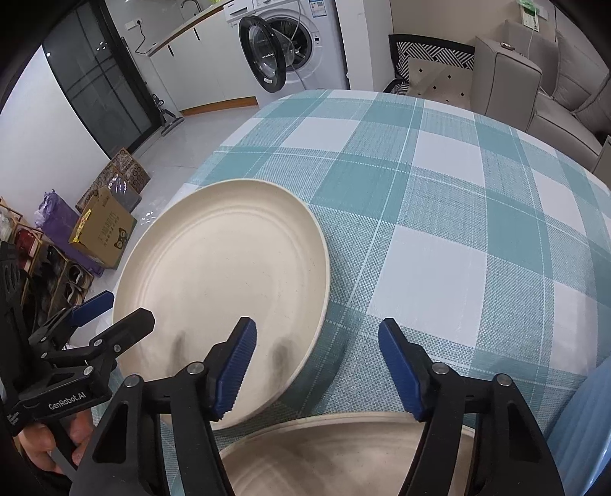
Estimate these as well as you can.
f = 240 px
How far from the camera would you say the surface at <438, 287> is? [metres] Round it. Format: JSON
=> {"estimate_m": 0.14}
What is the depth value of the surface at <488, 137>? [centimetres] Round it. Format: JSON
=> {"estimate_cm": 20}
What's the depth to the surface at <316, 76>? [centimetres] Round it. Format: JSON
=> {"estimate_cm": 92}
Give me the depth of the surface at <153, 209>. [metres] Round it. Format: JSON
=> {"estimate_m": 1.05}
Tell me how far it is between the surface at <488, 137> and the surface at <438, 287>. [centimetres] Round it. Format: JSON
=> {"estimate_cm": 23}
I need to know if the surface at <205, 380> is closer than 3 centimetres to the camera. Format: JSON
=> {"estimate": false}
